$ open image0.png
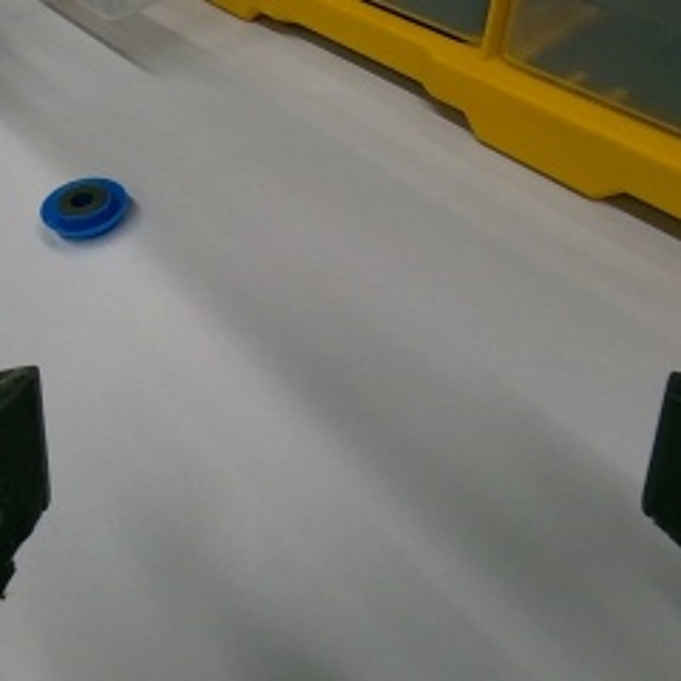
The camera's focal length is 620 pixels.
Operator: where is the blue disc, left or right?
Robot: Left.
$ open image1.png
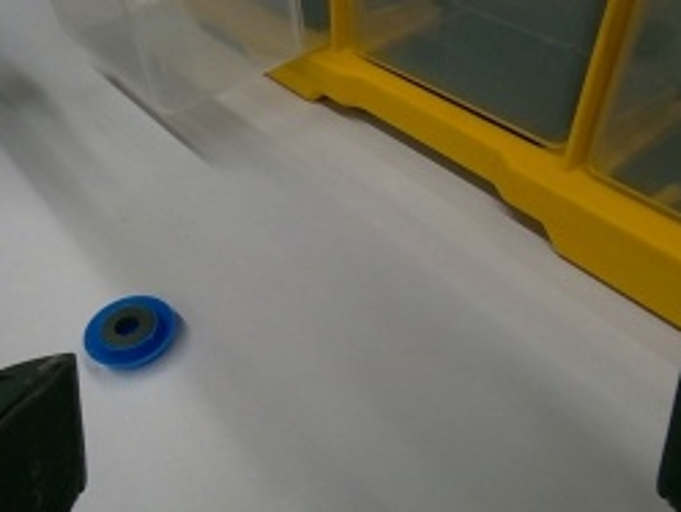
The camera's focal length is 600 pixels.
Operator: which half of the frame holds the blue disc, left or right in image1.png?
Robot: Left.
